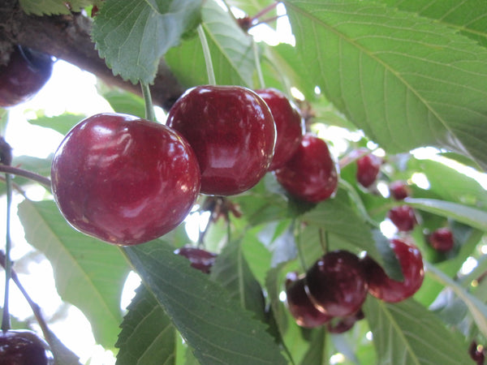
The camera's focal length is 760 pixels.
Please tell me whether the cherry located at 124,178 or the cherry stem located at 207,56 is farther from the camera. the cherry stem
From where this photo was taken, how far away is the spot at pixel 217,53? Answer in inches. It's about 8.1 in away.
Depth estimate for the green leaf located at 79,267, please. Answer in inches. I'd say 8.9 in.
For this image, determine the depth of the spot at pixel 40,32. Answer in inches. That's 6.4 in.
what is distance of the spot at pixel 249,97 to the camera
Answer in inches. I'd estimate 5.8 in.
